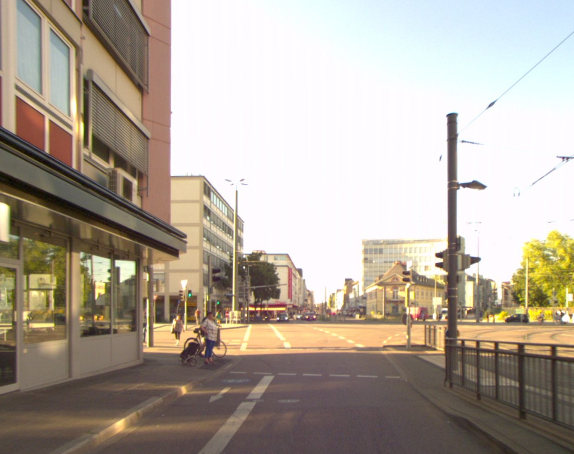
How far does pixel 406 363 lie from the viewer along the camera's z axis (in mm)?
12349

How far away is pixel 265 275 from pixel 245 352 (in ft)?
162

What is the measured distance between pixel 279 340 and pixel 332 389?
1412 cm

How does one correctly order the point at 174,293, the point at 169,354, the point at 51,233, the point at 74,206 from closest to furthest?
the point at 74,206 → the point at 51,233 → the point at 169,354 → the point at 174,293

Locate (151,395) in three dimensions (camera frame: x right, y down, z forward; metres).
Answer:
(-2.62, 3.24, 7.67)

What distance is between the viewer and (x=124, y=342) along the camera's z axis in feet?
36.1

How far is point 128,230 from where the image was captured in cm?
914

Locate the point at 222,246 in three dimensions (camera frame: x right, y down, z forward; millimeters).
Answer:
(-9937, 3357, 65610)

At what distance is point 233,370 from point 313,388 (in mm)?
3814

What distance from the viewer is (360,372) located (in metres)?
10.9

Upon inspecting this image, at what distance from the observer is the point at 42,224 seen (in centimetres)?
711

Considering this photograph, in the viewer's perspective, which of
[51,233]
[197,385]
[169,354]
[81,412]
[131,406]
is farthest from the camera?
[169,354]

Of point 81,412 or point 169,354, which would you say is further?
point 169,354

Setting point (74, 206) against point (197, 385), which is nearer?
point (74, 206)

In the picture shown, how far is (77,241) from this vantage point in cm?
877

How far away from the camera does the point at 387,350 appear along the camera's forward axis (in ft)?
53.9

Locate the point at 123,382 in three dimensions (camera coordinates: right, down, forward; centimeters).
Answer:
(-379, 359, 929)

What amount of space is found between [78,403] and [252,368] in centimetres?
612

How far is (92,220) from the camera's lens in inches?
307

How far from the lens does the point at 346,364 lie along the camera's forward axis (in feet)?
41.3

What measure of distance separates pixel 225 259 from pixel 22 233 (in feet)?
197

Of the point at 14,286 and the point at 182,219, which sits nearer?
the point at 14,286

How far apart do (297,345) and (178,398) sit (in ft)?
39.9
